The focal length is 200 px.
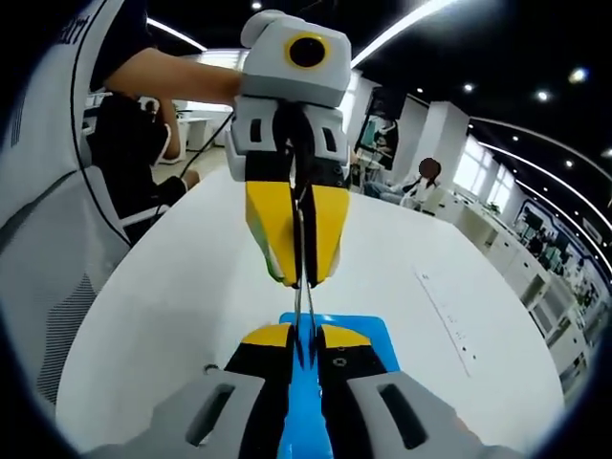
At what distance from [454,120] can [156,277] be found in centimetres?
472.0

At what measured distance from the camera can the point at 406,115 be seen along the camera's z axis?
355.1 cm

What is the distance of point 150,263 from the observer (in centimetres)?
24.7

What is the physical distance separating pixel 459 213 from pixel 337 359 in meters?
3.185

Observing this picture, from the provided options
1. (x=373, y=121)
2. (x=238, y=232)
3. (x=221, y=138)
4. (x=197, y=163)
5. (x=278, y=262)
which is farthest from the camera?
(x=221, y=138)

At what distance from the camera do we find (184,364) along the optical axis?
0.153 meters

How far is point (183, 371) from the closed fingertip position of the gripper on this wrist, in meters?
0.158

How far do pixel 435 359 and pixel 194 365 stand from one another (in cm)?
33.1

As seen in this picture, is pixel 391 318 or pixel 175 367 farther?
pixel 391 318

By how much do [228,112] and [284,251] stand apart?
187.04 inches

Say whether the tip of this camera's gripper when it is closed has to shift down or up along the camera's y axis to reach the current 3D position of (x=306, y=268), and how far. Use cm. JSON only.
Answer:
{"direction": "up", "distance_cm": 4.6}

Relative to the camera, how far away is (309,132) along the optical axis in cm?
12.3

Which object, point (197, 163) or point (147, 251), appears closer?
point (147, 251)

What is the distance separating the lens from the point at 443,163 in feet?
10.874

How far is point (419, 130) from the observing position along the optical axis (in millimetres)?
3676

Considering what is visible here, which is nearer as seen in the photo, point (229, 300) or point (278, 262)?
point (278, 262)

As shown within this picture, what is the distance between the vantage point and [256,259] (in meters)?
0.330

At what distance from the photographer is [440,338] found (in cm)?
26.2

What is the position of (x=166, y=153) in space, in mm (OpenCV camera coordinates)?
(-508, -292, 560)

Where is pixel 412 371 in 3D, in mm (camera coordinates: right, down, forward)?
(145, 190, 205)

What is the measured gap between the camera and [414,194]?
1.973 m

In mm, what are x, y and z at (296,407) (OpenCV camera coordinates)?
(-11, 174, 148)

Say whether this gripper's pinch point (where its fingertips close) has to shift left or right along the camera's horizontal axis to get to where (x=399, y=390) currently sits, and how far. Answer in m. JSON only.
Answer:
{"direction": "right", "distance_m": 0.025}

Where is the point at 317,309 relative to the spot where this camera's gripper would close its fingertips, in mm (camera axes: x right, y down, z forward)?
(11, 45, 149)

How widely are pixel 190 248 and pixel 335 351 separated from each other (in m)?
0.311

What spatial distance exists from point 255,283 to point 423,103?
201.32 inches

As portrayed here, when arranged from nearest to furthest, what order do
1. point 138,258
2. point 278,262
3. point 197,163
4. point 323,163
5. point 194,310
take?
point 278,262 → point 323,163 → point 194,310 → point 138,258 → point 197,163
